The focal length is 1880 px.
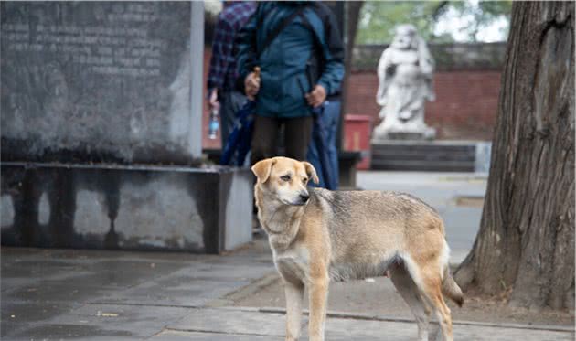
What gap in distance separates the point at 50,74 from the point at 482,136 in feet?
142

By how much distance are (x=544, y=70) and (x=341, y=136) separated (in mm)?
14875

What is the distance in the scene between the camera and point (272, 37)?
16372 millimetres

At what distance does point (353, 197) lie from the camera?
10.7 m

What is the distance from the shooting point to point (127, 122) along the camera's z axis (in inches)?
648

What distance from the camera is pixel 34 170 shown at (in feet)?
53.4

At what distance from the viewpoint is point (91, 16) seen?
16413 millimetres

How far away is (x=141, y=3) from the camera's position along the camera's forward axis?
16.2 metres

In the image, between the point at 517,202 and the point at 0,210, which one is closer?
the point at 517,202

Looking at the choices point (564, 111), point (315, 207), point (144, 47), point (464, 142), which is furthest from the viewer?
point (464, 142)

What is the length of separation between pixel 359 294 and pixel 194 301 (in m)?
1.40

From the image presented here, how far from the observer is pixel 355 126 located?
44595 mm

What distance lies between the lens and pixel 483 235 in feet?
42.8

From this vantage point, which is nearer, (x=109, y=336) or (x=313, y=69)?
(x=109, y=336)

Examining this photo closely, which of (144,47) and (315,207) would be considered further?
(144,47)

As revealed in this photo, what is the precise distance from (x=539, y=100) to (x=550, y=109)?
115mm

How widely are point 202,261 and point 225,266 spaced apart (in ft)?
1.62

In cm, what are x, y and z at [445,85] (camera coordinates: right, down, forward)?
(503, -271, 5999)

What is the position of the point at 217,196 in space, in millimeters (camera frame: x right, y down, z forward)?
(-597, 216, 15855)

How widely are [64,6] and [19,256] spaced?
2362 mm

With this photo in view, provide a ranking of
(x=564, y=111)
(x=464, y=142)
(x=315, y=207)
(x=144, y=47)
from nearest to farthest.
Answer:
(x=315, y=207) → (x=564, y=111) → (x=144, y=47) → (x=464, y=142)

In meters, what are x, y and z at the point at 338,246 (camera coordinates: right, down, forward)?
(0.28, 0.41, 10.28)

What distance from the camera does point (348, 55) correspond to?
109 feet
